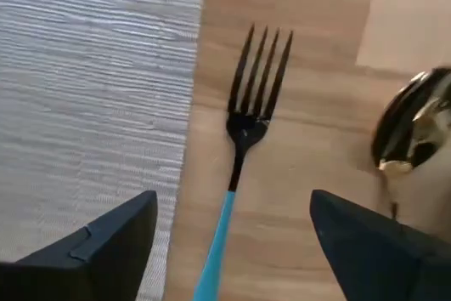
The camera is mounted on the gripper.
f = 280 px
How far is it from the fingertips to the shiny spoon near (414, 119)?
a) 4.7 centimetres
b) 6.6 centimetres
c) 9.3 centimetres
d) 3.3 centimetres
c
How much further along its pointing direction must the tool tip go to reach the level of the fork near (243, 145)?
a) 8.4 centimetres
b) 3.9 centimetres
b
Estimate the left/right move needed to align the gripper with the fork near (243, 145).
0.6 centimetres right
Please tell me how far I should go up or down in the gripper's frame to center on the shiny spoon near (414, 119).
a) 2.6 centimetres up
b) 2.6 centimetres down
a
